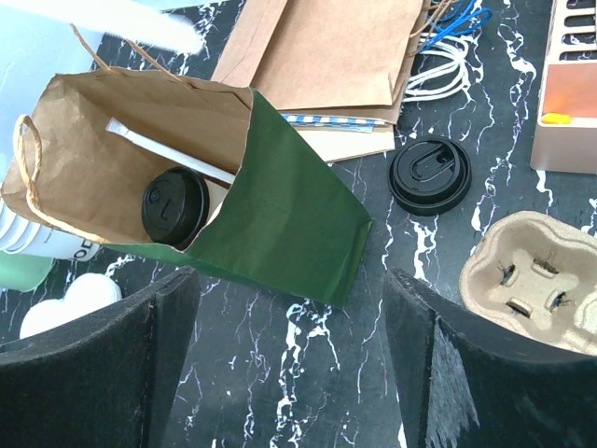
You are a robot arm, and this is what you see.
(1) For a two-finger grasp, how wide is the black lid @ <430, 175>, in centimetres? Round it. Write numbers in words.
Solution: nine centimetres
(2) What's the depth to the black lid @ <430, 175>, in centimetres? Round it. Write numbers in words.
Solution: forty-three centimetres
(3) What's the distance between the paper bag @ <317, 51> and the black lid @ <430, 175>, in centimetres? Round it. Write numbers in words.
Solution: twenty-four centimetres
